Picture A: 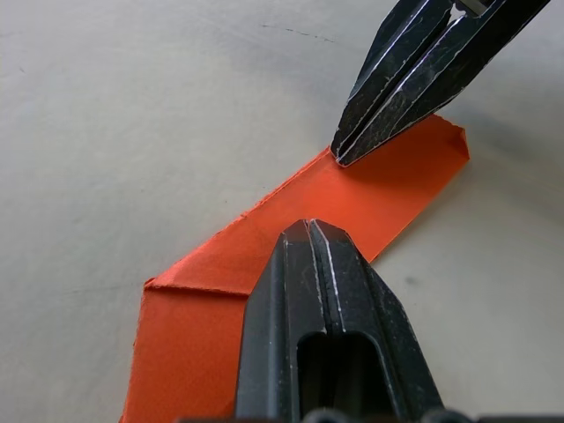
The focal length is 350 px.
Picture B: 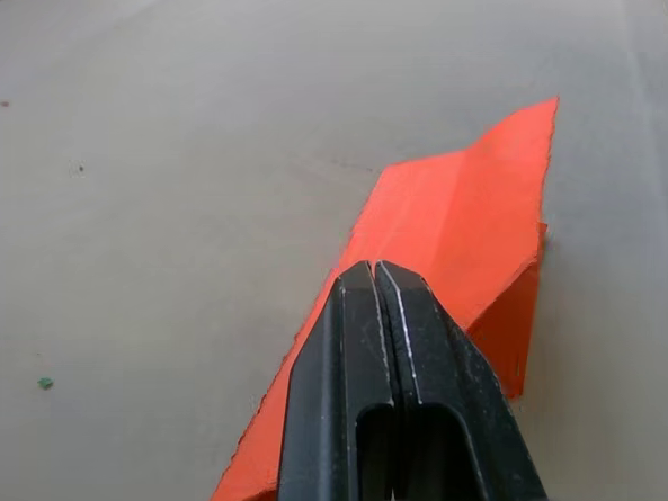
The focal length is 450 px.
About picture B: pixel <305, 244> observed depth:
0.161m
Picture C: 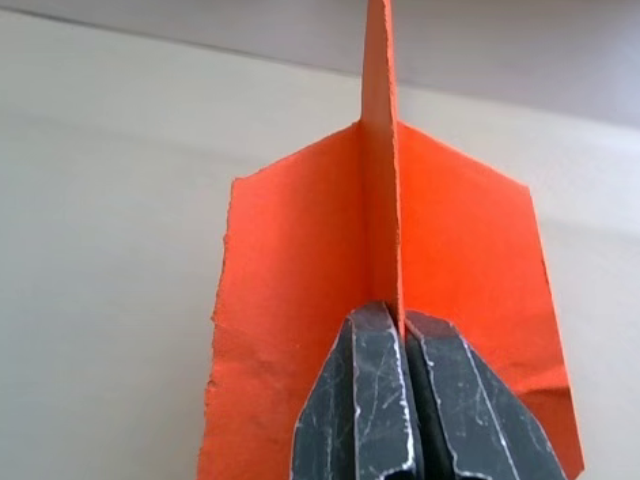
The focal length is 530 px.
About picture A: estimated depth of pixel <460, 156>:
0.129m
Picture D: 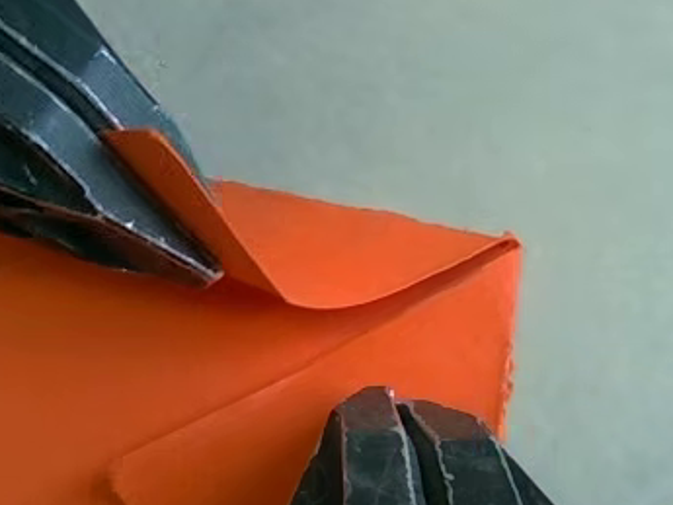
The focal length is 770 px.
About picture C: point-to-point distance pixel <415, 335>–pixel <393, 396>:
0.015m
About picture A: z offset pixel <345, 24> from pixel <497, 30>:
0.066m
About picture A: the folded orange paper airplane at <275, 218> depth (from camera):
0.104m
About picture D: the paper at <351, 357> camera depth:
0.106m
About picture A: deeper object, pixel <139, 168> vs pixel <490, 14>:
pixel <139, 168>
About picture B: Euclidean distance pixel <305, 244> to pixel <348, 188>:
0.035m
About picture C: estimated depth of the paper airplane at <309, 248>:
0.133m
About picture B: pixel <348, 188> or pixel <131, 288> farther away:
pixel <348, 188>
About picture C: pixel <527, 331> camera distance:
0.122m
